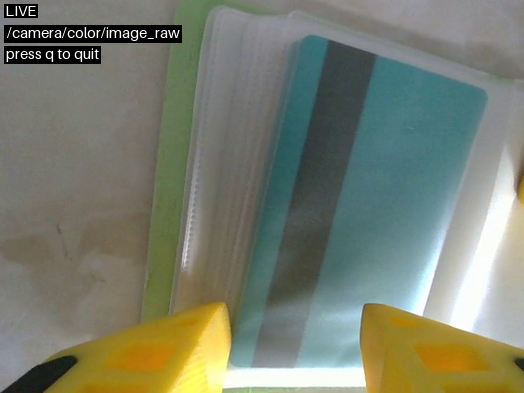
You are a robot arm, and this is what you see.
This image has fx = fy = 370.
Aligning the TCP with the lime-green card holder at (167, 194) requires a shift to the left.
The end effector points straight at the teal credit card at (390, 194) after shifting 2.7 cm right and 2.6 cm up.
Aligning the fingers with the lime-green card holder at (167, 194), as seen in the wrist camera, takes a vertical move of 3.1 cm up.
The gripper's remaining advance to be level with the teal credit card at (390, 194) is 2.2 cm.
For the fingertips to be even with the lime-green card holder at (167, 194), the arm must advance 1.0 cm.
